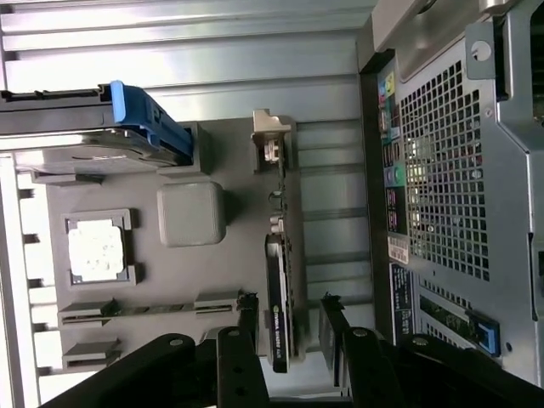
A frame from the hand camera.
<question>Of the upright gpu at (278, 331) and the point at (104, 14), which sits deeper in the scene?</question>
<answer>The point at (104, 14).</answer>
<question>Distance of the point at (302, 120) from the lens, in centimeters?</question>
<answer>29.3cm.</answer>
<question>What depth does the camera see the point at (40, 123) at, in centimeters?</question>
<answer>13.5cm.</answer>
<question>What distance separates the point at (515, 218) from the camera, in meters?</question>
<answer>0.138m.</answer>
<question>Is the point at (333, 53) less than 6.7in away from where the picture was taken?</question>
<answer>No.</answer>
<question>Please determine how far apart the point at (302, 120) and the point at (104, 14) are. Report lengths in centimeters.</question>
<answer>19.3cm.</answer>
